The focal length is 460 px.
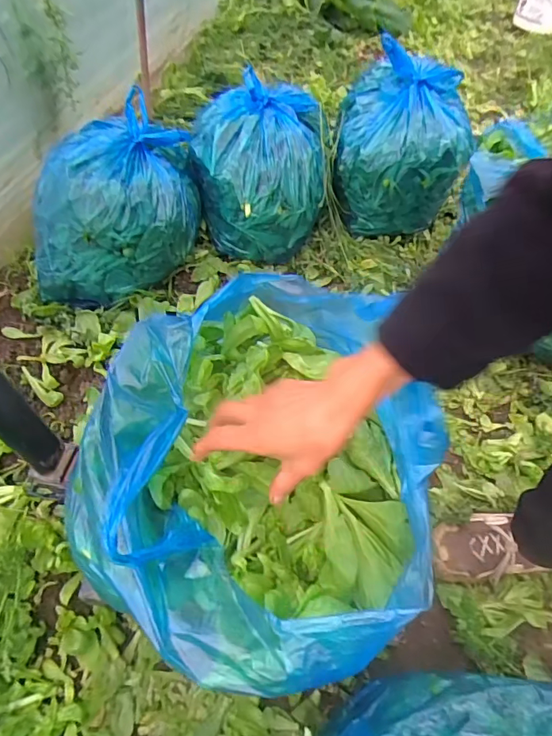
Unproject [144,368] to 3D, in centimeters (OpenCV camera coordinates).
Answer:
(-15.1, 0.1, 52.7)

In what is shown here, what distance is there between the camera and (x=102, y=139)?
924 millimetres

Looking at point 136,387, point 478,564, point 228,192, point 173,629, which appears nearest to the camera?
point 173,629

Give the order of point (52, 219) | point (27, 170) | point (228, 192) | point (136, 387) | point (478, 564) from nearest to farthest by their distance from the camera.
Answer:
point (136, 387)
point (478, 564)
point (52, 219)
point (228, 192)
point (27, 170)

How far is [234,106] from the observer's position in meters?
1.018

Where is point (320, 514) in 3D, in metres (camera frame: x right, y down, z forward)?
(0.051, 0.168, 0.526)

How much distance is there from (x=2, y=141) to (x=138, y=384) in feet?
2.903

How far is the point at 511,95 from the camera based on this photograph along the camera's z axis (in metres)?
1.679

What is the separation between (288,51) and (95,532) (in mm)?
1969

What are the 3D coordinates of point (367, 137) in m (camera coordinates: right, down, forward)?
(0.209, -0.526, 1.056)

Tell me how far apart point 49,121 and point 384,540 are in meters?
1.233

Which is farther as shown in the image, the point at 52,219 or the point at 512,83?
the point at 512,83

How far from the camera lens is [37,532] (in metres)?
0.703

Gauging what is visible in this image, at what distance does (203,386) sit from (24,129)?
90.7 cm

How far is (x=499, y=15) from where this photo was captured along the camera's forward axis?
2.194m

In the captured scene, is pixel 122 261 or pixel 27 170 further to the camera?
pixel 27 170

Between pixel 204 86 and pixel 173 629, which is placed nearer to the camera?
pixel 173 629

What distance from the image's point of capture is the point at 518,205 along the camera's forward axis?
11.08 inches

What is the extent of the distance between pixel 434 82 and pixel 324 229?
0.396 meters

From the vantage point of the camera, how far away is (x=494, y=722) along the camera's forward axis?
18.85 inches

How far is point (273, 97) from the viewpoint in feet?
3.404

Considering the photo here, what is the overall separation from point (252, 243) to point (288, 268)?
0.118 m

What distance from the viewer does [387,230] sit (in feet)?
3.761
